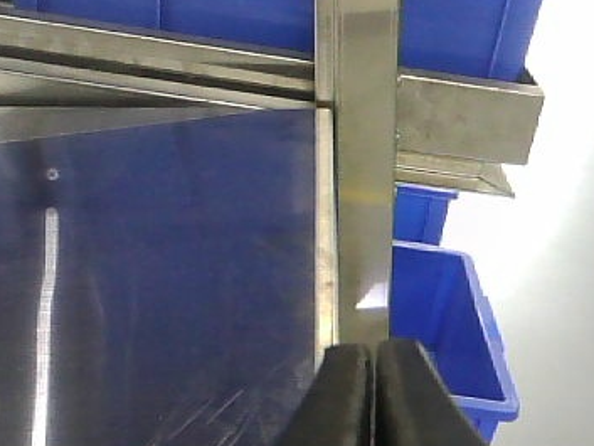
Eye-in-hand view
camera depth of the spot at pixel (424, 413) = 3.7 in
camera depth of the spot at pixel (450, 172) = 30.0 in
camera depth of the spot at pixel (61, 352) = 14.8 in
